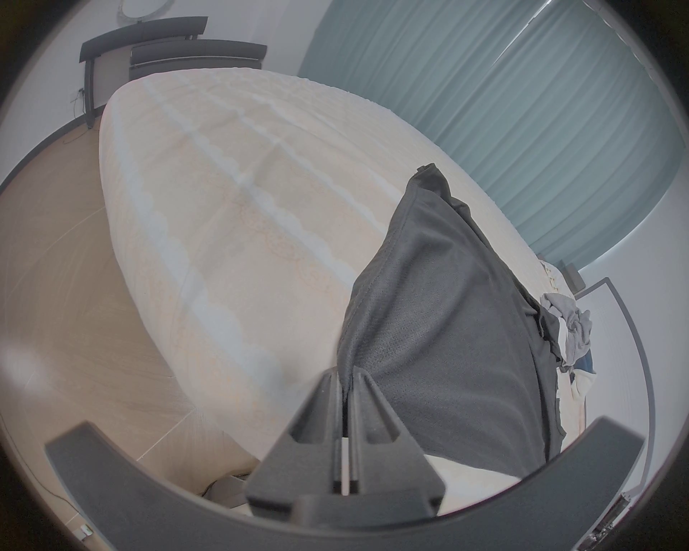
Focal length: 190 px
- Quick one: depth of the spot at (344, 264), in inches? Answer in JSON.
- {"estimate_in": 5.1}
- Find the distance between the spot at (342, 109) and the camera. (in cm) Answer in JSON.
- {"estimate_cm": 38.2}
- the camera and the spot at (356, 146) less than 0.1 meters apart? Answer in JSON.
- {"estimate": false}
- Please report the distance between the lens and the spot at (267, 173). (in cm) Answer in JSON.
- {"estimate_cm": 14.4}
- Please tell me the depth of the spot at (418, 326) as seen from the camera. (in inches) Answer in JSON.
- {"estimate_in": 5.5}
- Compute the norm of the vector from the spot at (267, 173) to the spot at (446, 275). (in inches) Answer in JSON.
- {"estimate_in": 8.1}
